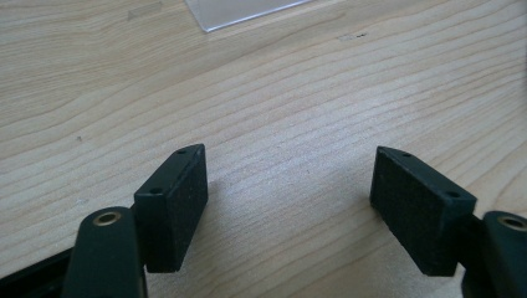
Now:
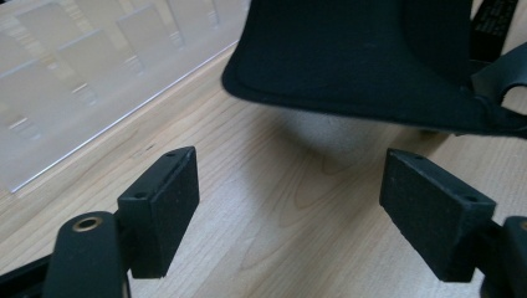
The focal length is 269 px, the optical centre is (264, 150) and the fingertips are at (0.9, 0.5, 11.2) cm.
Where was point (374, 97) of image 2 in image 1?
out of view
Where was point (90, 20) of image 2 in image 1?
out of view
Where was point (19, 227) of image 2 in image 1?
[211, 68]
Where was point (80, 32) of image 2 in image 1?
out of view
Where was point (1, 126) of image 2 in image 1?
out of view
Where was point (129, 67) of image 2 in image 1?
out of view
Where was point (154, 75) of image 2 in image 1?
out of view
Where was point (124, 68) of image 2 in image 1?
out of view
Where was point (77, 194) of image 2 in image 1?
[274, 56]
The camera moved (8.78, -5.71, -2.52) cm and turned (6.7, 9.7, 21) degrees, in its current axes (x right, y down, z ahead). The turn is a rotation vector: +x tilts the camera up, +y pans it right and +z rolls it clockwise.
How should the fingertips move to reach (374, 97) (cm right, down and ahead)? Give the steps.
Same point in image 1: out of view, so can't triangulate
Depth by eye ≈ 10.6 cm
Right of the camera = (x − centre x) × depth ÷ focal length = (374 − 264) × 10.6 ÷ 269 = 4.3 cm
Down from the camera = (y − centre y) × depth ÷ focal length = (97 − 150) × 10.6 ÷ 269 = -2.1 cm
Offset = (right, down, depth) − fingertips = (4.3, -2.1, 10.6) − (0.9, 0.5, 11.2) = (3.4, -2.6, -0.6) cm
Between the fingers? no
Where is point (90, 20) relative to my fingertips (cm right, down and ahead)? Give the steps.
Same point in image 1: out of view, so can't triangulate
Depth by eye ≈ 21.0 cm
Right of the camera ≈ -13.8 cm
Down from the camera ≈ -10.3 cm
Offset = (right, down, depth) − fingertips = (-13.8, -10.3, 21.0) − (0.9, 0.5, 11.2) = (-14.7, -10.8, 9.8) cm
Between the fingers? no
